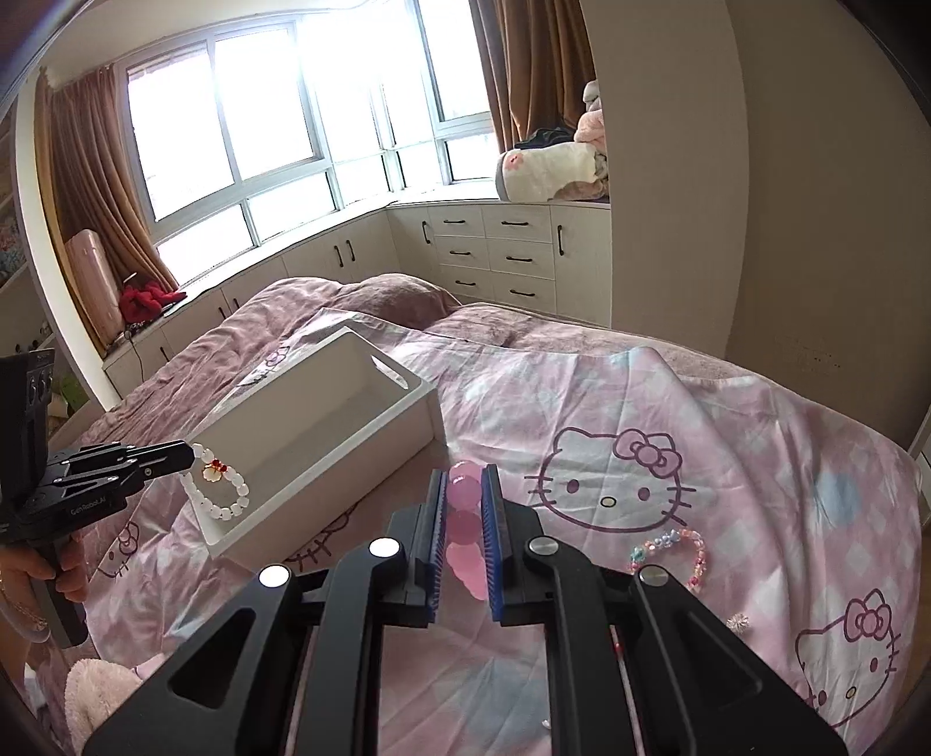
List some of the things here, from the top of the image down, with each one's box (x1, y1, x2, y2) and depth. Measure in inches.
white drawer cabinet: [482, 203, 552, 242]; 57.8 in
white drawer cabinet: [429, 204, 485, 237]; 63.7 in
white drawer cabinet: [550, 205, 613, 327]; 50.0 in
white drawer cabinet: [387, 207, 438, 280]; 73.9 in
white drawer cabinet: [435, 236, 489, 269]; 67.9 in
white drawer cabinet: [487, 239, 554, 280]; 58.9 in
white drawer cabinet: [221, 256, 289, 313]; 56.5 in
white drawer cabinet: [439, 265, 495, 301]; 71.2 in
white drawer cabinet: [492, 272, 556, 314]; 64.2 in
white drawer cabinet: [161, 290, 229, 354]; 53.0 in
white storage box: [189, 327, 443, 570]; 18.1 in

